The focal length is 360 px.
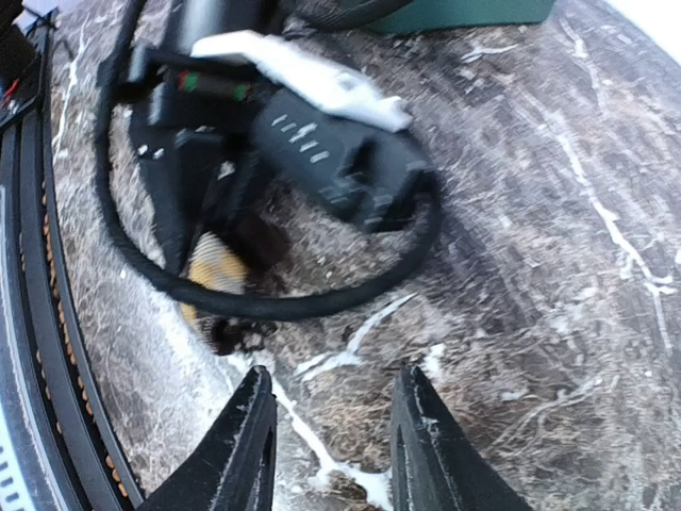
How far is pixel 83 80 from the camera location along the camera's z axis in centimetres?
28.2

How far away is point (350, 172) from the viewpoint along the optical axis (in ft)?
0.29

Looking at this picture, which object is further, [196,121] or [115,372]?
[115,372]

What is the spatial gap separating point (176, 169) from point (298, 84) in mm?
60

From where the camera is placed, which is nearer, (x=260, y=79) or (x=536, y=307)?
(x=260, y=79)

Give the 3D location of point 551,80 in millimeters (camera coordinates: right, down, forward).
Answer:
(193, -153, 252)

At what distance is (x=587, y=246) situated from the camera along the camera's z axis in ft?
0.63

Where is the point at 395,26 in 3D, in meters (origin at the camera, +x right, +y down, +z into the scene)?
(0.054, -0.191, 0.259)

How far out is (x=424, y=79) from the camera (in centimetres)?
25.0

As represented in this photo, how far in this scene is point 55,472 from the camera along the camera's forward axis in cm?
14.9

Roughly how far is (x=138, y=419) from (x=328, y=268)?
134 millimetres

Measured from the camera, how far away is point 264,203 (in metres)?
0.21

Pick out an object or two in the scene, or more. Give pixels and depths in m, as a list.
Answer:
- sock (213, 266): 0.154 m

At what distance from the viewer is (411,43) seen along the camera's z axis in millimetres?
270

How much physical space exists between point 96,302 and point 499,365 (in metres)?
0.23

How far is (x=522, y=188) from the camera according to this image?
21.0 cm

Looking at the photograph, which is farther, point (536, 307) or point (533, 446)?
point (536, 307)

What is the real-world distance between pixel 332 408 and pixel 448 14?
0.31 metres
